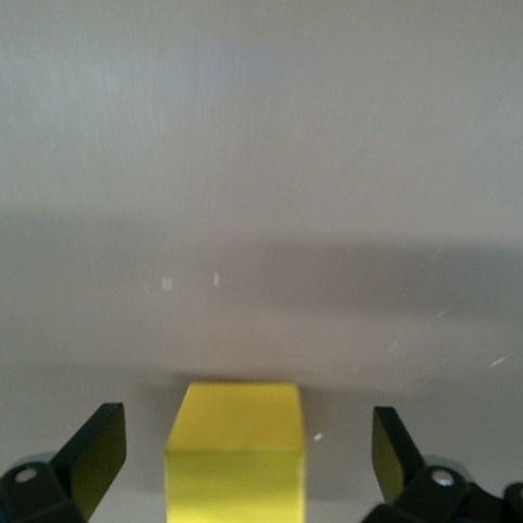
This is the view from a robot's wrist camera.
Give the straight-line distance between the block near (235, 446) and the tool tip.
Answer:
~1.6 cm
